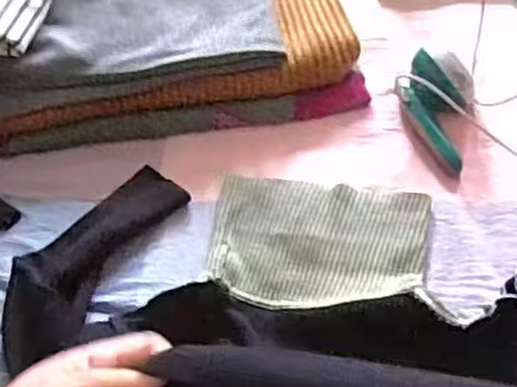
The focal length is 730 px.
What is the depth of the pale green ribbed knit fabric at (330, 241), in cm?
65.8
